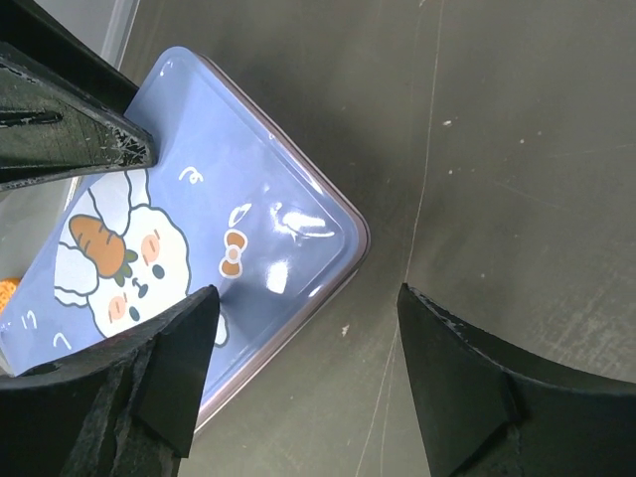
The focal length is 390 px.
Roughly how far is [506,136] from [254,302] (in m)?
0.12

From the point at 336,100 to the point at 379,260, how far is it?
0.256 ft

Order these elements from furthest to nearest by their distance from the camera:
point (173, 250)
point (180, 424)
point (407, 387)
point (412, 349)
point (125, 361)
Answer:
point (407, 387), point (173, 250), point (412, 349), point (180, 424), point (125, 361)

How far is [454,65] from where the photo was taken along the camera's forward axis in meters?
0.16

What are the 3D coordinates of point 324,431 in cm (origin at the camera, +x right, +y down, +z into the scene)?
(0.3, 10.0, 20.4)

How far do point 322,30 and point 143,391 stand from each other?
0.17m

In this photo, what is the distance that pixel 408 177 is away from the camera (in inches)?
6.81

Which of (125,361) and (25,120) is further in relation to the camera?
(25,120)

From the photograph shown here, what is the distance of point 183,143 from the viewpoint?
0.16m

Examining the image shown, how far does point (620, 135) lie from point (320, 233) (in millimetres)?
115

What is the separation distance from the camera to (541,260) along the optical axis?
0.15 metres

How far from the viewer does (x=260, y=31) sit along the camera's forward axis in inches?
7.72

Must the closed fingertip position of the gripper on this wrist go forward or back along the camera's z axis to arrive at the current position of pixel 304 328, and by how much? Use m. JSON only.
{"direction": "forward", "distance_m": 0.053}

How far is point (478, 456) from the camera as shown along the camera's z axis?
7.9 cm

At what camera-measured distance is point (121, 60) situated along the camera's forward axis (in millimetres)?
235

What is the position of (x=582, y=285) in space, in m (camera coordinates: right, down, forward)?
(0.103, 0.017, 0.150)

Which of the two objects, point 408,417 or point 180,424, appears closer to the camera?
point 180,424

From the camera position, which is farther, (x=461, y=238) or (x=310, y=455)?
(x=310, y=455)

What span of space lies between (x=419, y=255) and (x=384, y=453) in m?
0.10

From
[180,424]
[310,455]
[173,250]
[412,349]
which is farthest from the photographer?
[310,455]

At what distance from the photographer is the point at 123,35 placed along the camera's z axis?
0.23 metres

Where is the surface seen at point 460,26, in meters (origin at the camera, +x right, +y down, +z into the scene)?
(0.058, -0.088, 0.158)

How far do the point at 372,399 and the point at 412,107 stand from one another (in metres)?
0.14

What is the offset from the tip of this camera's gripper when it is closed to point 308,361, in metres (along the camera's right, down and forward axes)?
(-0.001, 0.042, 0.055)

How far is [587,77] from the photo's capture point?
0.14m

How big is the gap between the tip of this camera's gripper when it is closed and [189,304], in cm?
4.6

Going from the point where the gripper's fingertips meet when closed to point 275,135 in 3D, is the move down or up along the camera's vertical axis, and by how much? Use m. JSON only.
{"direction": "up", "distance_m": 0.058}
